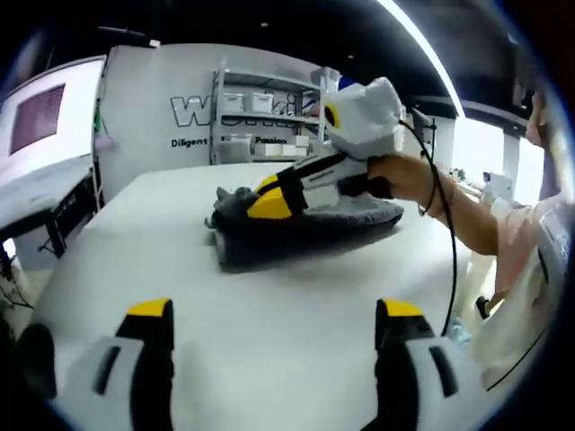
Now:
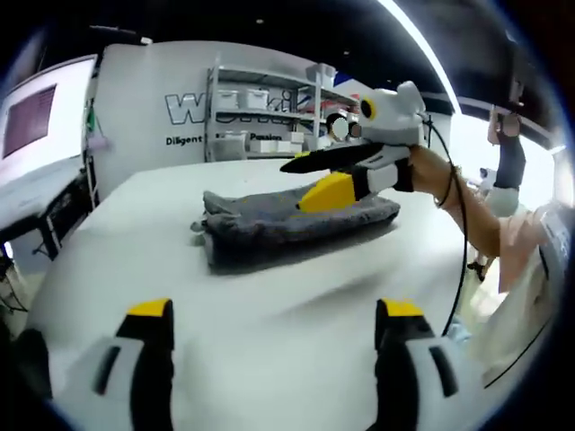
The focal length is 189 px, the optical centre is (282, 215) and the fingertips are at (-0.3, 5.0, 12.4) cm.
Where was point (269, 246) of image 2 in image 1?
[278, 246]
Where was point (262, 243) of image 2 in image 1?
[272, 243]
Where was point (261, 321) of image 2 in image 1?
[265, 322]
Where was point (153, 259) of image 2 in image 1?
[161, 258]
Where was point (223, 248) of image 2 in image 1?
[234, 247]
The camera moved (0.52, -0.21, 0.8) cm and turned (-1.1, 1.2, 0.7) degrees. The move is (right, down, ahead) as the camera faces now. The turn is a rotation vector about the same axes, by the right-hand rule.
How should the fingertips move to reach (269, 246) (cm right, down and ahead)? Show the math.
Same point in image 1: (278, 246)
Lens distortion: small
Without the rotation = (278, 246) rotated by (1.1, -1.2, -0.7) degrees = (274, 242)
Parallax in x = 274 - 269 = 5 px, too small to triangulate
Depth by eye ~ 22.1 cm
Right of the camera = (x - centre x) * depth / focal length = (269 - 282) * 22.1 / 189 = -1.5 cm
Down from the camera = (y - centre y) * depth / focal length = (246 - 215) * 22.1 / 189 = 3.6 cm
Offset = (right, down, depth) - fingertips = (-1.5, 3.6, 22.1) - (-0.3, 5.0, 12.4) = (-1.2, -1.4, 9.7) cm
Between the fingers? no
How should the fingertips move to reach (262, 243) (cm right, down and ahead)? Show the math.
Same point in image 1: (272, 243)
Lens distortion: small
Without the rotation = (272, 243) rotated by (1.1, -1.2, -0.7) degrees = (268, 239)
Parallax in x = 268 - 262 = 6 px, too small to triangulate
Depth by eye ~ 21.5 cm
Right of the camera = (x - centre x) * depth / focal length = (262 - 282) * 21.5 / 189 = -2.3 cm
Down from the camera = (y - centre y) * depth / focal length = (243 - 215) * 21.5 / 189 = 3.2 cm
Offset = (right, down, depth) - fingertips = (-2.3, 3.2, 21.5) - (-0.3, 5.0, 12.4) = (-2.0, -1.8, 9.1) cm
Between the fingers? no
